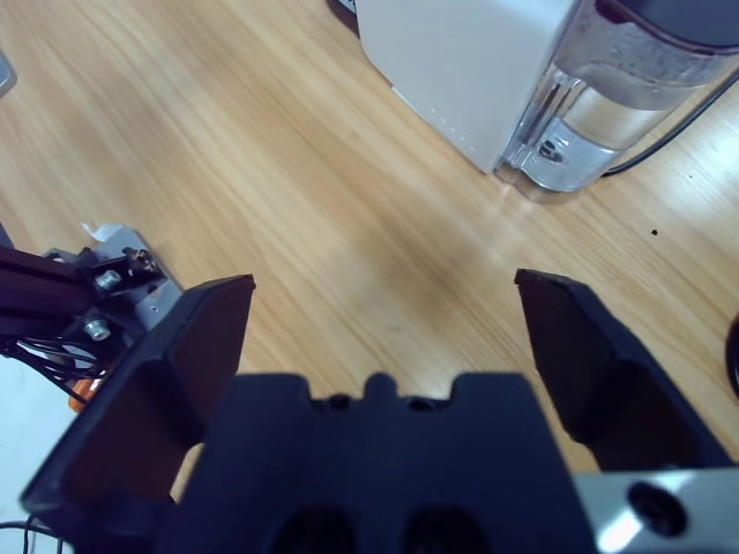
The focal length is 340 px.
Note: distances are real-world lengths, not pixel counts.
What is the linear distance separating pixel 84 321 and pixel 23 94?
0.306 m

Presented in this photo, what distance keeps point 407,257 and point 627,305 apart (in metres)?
0.183

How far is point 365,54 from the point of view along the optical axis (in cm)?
33.1

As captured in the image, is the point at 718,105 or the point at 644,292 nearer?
the point at 644,292

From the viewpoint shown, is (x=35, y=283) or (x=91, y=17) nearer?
(x=35, y=283)

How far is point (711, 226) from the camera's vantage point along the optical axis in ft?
0.924

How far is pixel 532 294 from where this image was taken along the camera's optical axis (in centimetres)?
10.8

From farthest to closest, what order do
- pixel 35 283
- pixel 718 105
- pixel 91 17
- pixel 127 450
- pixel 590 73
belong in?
pixel 91 17 > pixel 718 105 > pixel 35 283 > pixel 590 73 > pixel 127 450

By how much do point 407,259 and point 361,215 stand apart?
2.23 inches

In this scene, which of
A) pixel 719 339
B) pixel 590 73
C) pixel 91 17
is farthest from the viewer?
pixel 91 17

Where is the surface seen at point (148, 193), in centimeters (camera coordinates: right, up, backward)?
(-21.8, 9.5, -32.2)

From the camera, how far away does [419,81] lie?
28.0cm

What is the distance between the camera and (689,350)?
0.879 ft

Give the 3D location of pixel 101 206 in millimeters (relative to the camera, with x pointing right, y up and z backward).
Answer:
(-265, 84, -323)

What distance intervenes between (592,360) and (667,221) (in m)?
0.295

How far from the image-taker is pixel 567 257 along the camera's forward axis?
0.286 m

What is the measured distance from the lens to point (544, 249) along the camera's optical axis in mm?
289

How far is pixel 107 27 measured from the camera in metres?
0.359

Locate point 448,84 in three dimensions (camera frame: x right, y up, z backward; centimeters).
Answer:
(5.1, 15.4, -25.3)

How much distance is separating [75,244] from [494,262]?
15.14 inches

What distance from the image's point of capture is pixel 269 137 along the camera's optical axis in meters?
0.323

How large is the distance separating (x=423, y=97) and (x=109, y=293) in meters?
0.303
